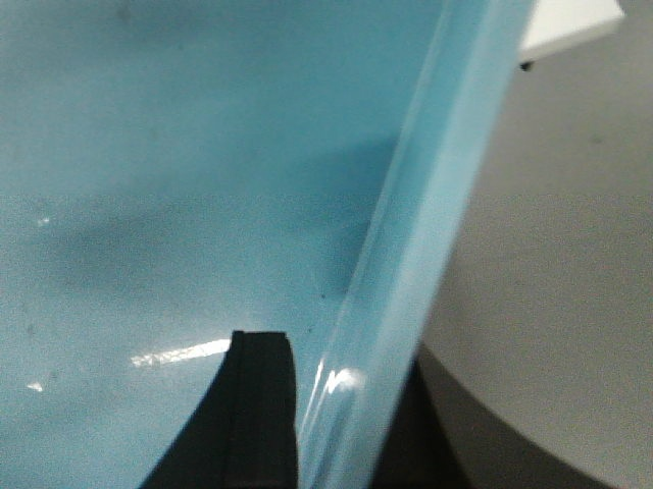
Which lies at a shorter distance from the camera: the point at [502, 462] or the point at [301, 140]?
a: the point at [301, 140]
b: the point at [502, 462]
b
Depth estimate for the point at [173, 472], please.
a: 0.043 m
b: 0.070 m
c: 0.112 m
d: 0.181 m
b
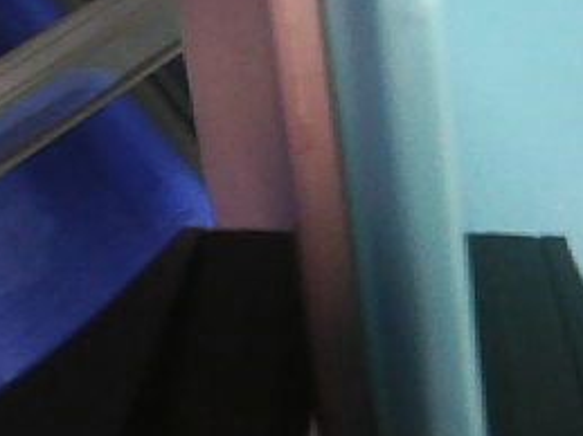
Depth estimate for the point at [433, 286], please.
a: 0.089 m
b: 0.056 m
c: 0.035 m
a
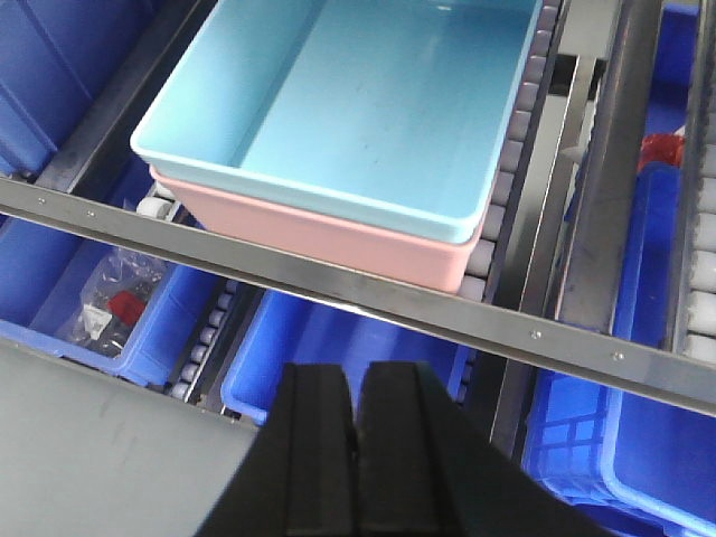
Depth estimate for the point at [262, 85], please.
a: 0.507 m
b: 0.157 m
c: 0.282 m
a
